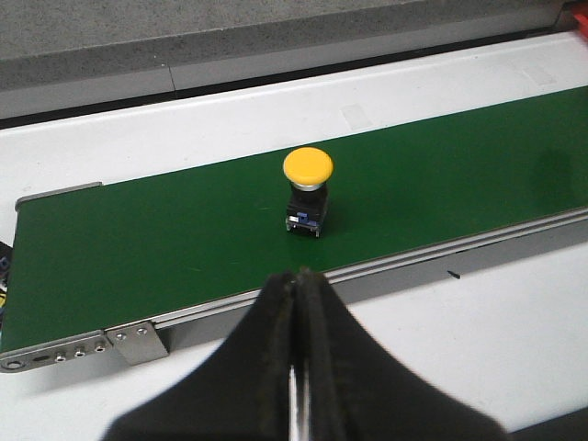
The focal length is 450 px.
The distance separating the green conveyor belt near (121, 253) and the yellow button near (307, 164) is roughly 17.8 centimetres.
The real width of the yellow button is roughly 3.8 centimetres.
